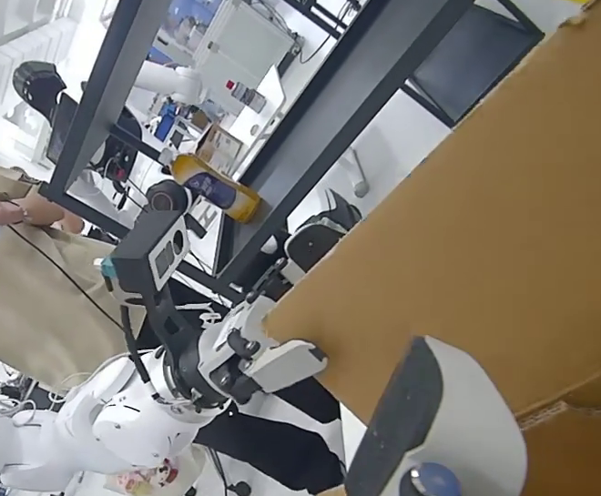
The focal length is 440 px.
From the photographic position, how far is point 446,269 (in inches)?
8.41

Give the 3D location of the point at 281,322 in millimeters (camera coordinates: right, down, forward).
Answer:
(-11, 45, 245)

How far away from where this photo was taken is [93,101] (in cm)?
61.3

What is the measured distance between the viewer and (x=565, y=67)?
0.183 metres

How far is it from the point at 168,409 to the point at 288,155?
21.87 inches

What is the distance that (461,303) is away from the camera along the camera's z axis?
0.711 ft

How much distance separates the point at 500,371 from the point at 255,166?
0.762m

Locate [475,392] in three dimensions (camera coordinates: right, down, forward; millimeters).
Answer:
(33, 28, 88)

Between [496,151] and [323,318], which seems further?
[323,318]

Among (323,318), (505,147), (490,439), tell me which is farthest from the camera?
(323,318)

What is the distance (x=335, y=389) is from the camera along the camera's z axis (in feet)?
0.816

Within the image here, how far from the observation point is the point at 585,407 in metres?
0.218

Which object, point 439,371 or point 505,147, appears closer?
point 439,371

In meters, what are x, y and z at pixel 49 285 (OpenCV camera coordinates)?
(-0.504, 0.079, 0.804)

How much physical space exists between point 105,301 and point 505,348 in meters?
0.810

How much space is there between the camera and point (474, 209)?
0.203 meters

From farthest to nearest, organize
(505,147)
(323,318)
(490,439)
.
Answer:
(323,318)
(505,147)
(490,439)

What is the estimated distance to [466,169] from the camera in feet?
0.654

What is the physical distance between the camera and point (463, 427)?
82mm

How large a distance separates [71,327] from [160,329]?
60.2cm

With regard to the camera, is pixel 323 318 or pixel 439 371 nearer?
pixel 439 371

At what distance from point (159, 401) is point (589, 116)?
32.3cm

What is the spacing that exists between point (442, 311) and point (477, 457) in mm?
144
